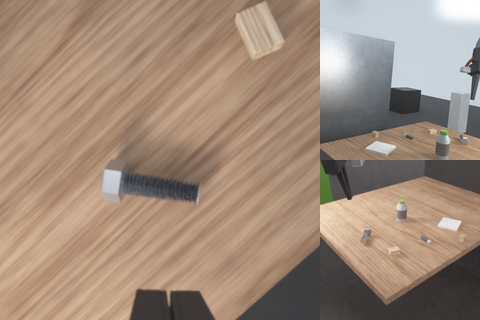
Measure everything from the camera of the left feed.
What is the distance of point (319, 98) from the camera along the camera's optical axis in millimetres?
308

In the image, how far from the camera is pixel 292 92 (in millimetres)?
311

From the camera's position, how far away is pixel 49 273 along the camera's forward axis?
33.2 cm

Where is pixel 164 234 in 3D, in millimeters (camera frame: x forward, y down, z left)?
(320, 64, -4)

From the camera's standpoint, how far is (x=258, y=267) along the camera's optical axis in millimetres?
310

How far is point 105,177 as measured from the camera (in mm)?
296

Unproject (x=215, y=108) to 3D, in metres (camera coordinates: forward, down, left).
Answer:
(0.318, -0.044, -0.048)

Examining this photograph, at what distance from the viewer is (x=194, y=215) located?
12.50 inches

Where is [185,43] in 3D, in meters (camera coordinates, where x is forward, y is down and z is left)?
(0.323, -0.102, -0.022)

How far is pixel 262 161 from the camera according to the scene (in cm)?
31.2

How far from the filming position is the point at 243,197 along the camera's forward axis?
31.3 centimetres

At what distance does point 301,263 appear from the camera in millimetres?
879
